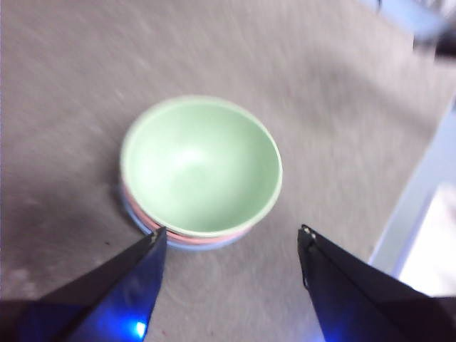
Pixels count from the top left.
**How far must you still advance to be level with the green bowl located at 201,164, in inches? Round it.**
10

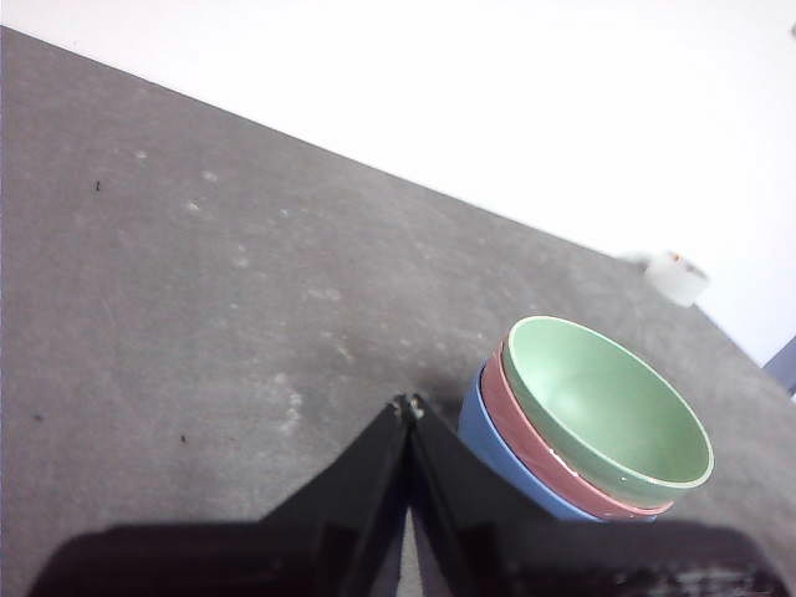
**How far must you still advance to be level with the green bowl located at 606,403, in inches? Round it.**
11

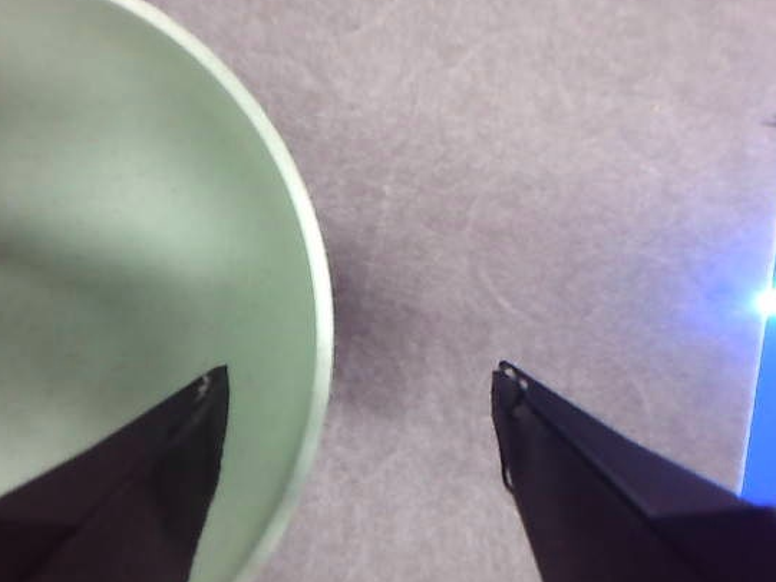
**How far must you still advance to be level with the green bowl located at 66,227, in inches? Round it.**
3

